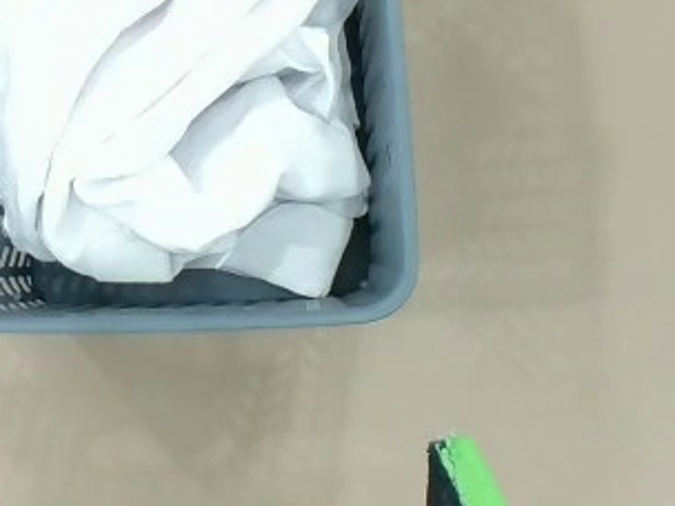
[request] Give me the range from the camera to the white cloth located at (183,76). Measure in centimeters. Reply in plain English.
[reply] The camera is 34.6 cm from the white cloth located at (183,76).
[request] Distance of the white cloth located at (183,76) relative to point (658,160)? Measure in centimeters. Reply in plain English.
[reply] It comes to 29.5 cm.
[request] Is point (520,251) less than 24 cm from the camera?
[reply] no
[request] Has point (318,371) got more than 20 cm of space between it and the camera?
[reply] yes
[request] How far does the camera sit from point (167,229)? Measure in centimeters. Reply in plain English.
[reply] 34.7 cm or so.
